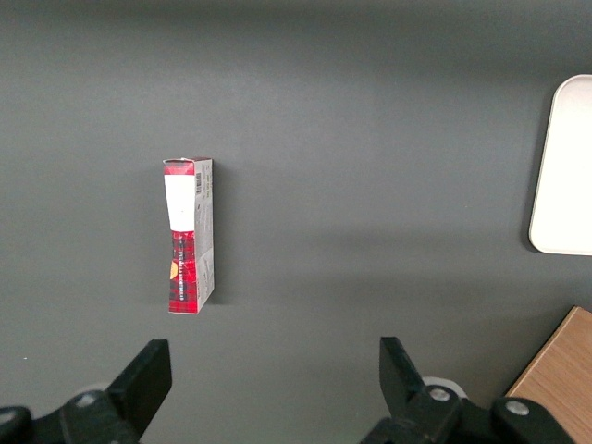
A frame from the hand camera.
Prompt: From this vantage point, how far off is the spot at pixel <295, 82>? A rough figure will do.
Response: roughly 50 cm

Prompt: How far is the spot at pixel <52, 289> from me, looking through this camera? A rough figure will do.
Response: roughly 56 cm

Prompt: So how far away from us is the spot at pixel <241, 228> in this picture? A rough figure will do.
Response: roughly 55 cm

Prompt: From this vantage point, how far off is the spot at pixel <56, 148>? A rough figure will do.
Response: roughly 52 cm

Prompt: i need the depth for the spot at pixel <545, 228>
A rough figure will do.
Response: roughly 55 cm

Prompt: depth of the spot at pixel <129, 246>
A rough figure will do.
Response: roughly 55 cm

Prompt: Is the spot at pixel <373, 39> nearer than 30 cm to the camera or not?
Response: nope

